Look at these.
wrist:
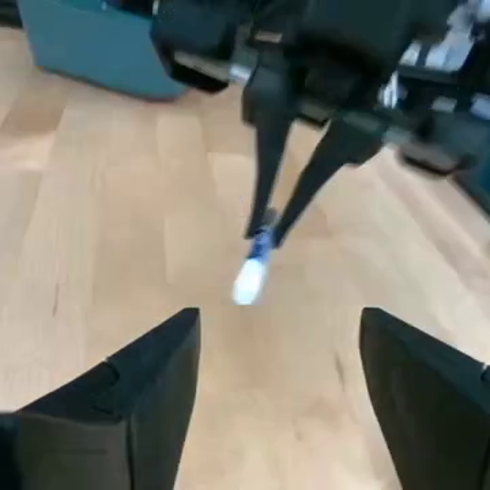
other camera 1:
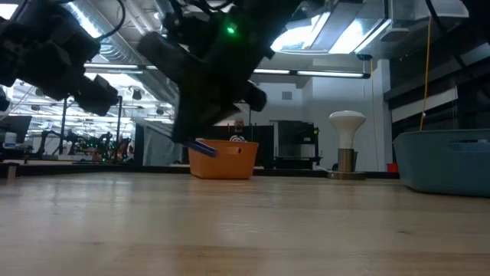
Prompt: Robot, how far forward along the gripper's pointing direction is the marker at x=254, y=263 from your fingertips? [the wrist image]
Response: 10.8cm.

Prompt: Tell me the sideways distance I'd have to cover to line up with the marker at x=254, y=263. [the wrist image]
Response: Left 0.5cm.

